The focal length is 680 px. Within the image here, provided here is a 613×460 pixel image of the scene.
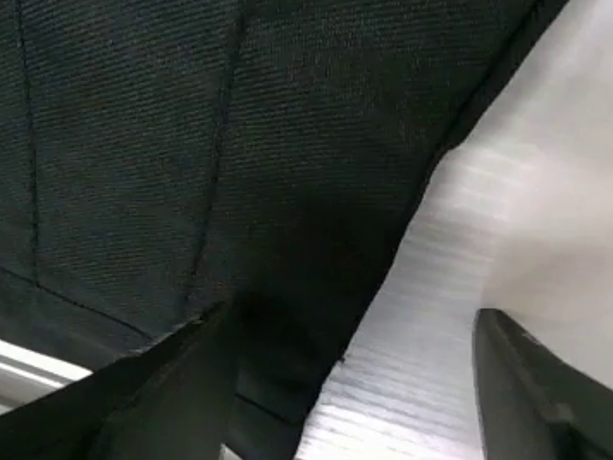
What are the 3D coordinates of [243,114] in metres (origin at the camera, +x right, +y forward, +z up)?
(-0.011, 0.126, 0.021)

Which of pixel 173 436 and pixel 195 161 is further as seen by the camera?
pixel 195 161

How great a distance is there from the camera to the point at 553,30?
0.109 meters

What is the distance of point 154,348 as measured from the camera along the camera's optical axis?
115 mm

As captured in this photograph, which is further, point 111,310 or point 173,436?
point 111,310

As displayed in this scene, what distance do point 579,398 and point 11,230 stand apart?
13.5cm

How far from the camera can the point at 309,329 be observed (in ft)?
0.508

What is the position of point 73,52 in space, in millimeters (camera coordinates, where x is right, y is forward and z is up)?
(-43, 132, 33)

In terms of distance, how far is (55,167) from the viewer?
15.1 cm

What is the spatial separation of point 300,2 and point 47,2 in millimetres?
49

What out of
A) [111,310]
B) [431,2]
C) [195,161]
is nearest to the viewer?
[431,2]

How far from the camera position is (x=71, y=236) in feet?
0.528

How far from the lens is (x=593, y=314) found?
0.136m

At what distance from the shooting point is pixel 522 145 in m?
0.122

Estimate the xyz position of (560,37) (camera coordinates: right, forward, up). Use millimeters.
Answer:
(43, 109, 32)

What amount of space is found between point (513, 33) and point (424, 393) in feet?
0.313

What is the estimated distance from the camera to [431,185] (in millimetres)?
131

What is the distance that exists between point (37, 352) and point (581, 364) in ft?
0.481

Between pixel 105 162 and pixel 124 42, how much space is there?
0.029 meters

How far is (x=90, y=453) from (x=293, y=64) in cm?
6.9

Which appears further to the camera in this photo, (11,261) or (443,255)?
(11,261)

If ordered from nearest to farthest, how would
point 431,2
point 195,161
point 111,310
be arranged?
point 431,2, point 195,161, point 111,310

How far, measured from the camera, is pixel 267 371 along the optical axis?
16.4 cm
